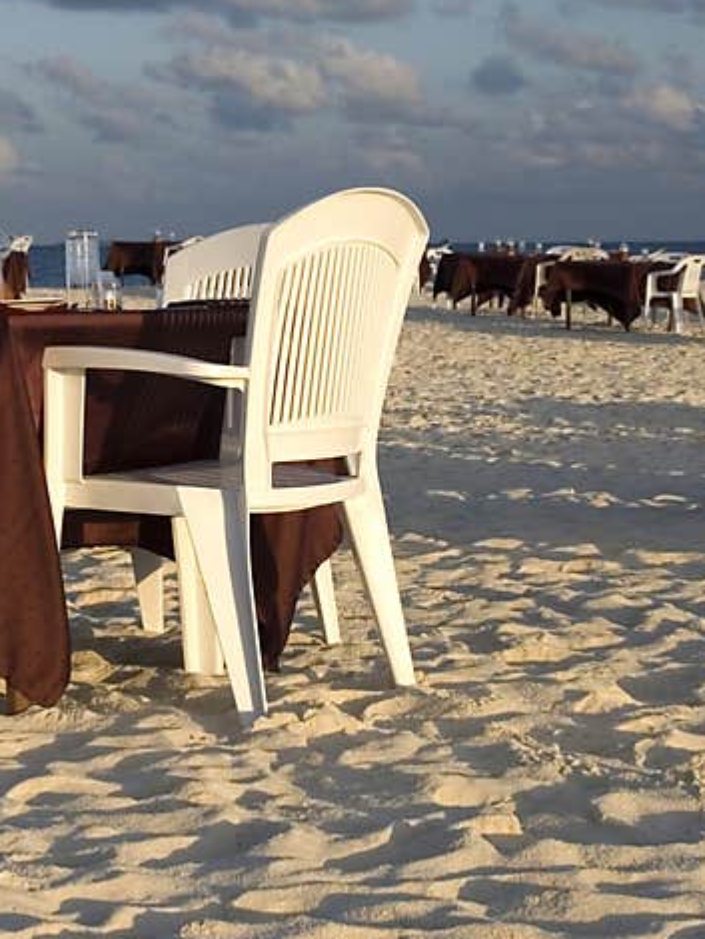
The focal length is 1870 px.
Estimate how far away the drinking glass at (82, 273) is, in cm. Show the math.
Opposite edges: (82, 229), (82, 308)
Real size ≈ 19.1 cm
Apparent size = 308 − 229 = 79 px
Depth = focal length × real size / apparent size = 1870 × 19.1 / 79 = 452.1 cm
